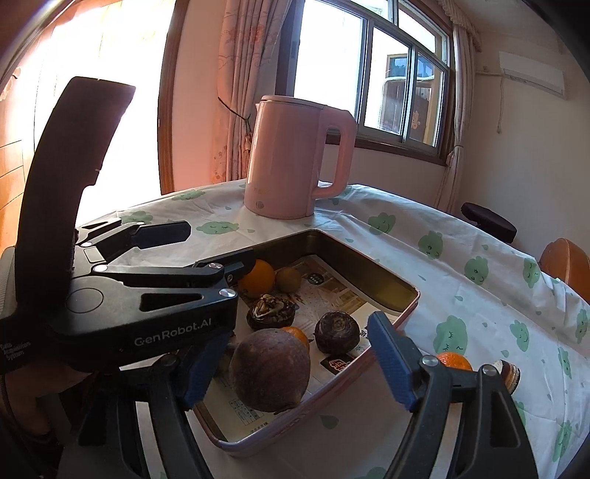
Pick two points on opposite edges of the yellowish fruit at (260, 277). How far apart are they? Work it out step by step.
True size ≈ 3.7 cm
Edge pixels: (246, 295), (271, 266)
Size in pixels = √((271 − 246)² + (295 − 266)²) = 38 px
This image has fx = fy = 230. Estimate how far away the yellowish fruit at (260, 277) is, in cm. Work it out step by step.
Distance = focal length × true size ÷ size in pixels = 230 × 3.7 ÷ 38 = 22.4 cm
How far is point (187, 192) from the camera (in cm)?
40.2
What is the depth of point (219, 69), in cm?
66.1
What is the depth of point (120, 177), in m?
0.761
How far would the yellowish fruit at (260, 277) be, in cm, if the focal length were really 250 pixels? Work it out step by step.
Distance = focal length × true size ÷ size in pixels = 250 × 3.7 ÷ 38 = 24.3 cm
